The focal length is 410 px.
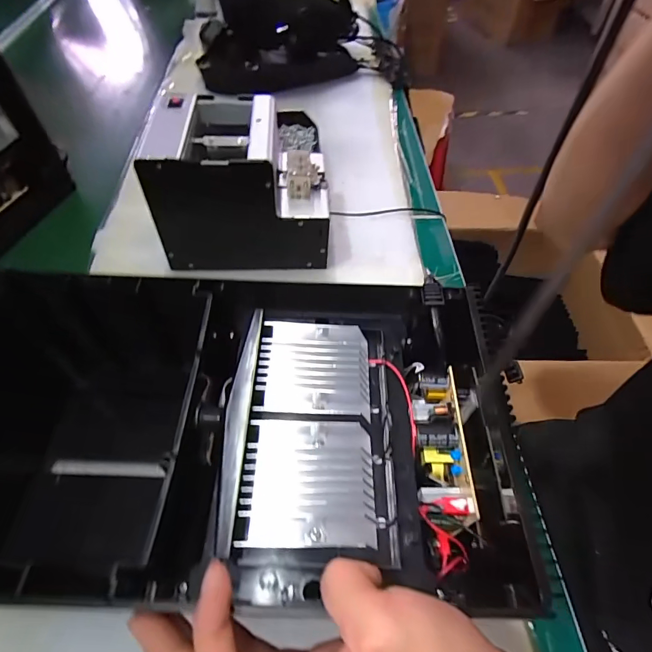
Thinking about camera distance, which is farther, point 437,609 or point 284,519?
point 284,519

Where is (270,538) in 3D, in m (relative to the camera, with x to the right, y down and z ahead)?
(-0.029, 0.108, 0.210)

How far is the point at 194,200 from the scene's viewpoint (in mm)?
399

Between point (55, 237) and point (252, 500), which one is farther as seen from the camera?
point (55, 237)

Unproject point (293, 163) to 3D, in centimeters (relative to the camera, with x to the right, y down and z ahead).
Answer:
(-3.5, -17.5, 44.5)

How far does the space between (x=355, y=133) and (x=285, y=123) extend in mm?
141

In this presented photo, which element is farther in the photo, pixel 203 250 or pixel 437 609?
pixel 203 250

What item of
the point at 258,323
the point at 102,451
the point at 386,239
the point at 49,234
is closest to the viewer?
the point at 258,323

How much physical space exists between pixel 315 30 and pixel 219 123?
46.1 cm

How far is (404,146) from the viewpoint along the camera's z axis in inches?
25.65

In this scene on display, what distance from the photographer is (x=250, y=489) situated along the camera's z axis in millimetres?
223

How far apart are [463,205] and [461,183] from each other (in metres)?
0.89

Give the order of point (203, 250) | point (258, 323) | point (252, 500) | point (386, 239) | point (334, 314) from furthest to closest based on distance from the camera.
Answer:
point (386, 239) > point (203, 250) > point (334, 314) > point (258, 323) > point (252, 500)

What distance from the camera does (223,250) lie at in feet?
1.47

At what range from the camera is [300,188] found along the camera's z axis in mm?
449

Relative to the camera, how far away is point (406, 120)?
28.89 inches

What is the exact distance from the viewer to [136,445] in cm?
38.1

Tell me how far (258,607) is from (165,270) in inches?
14.45

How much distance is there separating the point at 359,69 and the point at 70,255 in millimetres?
611

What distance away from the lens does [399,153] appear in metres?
0.63

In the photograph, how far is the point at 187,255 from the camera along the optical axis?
0.46 metres

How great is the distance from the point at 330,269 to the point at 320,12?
542 mm

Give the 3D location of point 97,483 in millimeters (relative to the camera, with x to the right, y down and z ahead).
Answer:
(-180, 124, 325)
